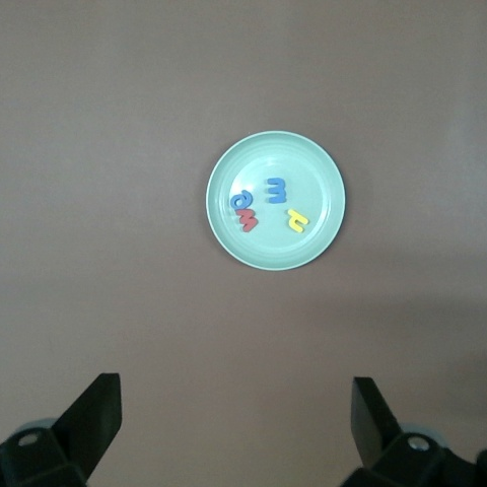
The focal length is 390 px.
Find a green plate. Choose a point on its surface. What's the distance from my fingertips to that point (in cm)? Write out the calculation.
Where the fingertips would meet: pixel (237, 396), depth ≈ 16.4 cm
Green plate: pixel (282, 242), depth ≈ 59.2 cm
Forward = object depth - fingertip depth = 59.2 - 16.4 = 42.8 cm
Right of the fingertips ≈ 4.1 cm
Down from the fingertips ≈ -7.0 cm
Total distance = √(forward² + right² + down²) = √(42.8² + 4.1² + (-7.0)²) = 43.6 cm
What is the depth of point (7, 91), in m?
0.587
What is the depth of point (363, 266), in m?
0.597
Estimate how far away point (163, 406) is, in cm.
62.9
